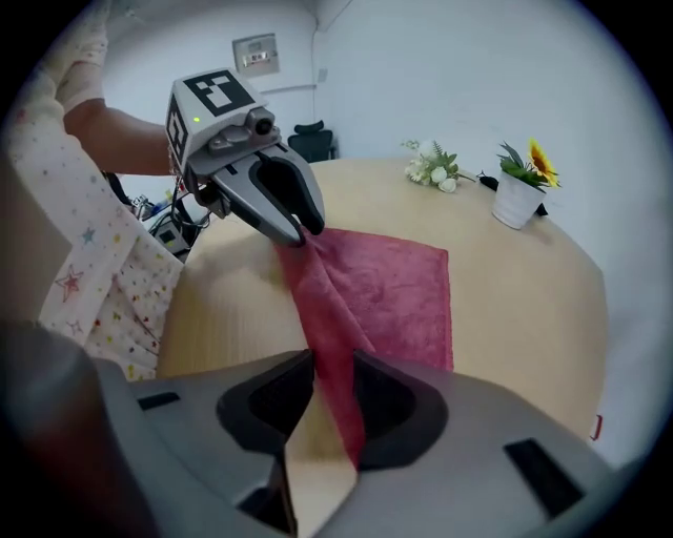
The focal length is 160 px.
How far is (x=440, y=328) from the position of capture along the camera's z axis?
12.1 centimetres

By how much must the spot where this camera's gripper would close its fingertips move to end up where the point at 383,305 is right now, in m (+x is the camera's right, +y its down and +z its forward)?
(0.051, -0.023, 0.036)

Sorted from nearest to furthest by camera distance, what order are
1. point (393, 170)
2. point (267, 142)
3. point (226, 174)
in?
point (226, 174)
point (267, 142)
point (393, 170)

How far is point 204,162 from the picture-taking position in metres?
0.096

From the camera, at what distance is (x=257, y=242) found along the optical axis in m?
0.228

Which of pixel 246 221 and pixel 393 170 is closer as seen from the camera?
pixel 246 221

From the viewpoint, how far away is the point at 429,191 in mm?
328

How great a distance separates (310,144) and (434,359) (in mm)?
2070

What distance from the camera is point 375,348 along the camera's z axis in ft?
0.416

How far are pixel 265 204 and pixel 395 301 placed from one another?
0.484 ft

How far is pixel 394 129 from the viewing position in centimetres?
79.5

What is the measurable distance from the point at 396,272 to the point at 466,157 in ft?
2.663

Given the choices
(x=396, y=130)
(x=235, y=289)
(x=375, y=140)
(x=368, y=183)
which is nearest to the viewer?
(x=235, y=289)

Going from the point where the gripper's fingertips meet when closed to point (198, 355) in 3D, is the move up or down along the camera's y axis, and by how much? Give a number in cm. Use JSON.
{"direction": "down", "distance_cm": 2.8}

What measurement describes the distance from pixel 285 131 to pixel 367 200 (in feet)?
6.742

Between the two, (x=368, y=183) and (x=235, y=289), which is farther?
(x=368, y=183)

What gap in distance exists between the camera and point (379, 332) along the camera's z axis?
12.6cm

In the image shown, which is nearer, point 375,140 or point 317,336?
point 317,336

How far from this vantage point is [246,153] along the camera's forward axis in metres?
0.120

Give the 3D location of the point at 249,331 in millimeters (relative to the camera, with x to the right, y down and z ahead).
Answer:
(-80, 55, 134)

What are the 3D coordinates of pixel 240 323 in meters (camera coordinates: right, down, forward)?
(-0.093, 0.050, 0.139)

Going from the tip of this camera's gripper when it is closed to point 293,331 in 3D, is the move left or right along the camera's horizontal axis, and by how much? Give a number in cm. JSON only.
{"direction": "left", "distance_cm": 2.9}

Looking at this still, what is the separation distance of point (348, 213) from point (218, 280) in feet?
0.733

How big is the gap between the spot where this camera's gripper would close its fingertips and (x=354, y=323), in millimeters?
35

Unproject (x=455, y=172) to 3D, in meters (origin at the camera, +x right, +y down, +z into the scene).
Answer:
(0.353, -0.293, 0.356)

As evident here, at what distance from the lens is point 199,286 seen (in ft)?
0.574

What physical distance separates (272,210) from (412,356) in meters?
0.176
